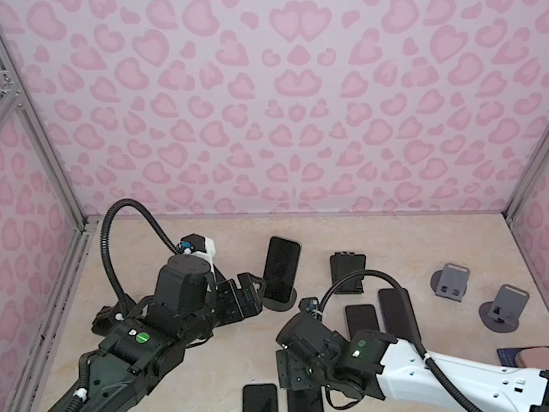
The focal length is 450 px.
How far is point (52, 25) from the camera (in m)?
0.875
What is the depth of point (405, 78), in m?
0.977
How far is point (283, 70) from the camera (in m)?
0.960
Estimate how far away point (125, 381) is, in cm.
49.7
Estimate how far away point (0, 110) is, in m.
0.869
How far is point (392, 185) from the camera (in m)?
1.202
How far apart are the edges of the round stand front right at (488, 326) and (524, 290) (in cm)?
10.8
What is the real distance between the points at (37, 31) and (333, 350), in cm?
82.6
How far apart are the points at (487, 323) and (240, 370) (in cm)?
56.0
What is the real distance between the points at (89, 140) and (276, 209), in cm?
50.3
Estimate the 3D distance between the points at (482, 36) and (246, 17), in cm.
47.8
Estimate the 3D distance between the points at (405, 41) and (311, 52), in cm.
19.2
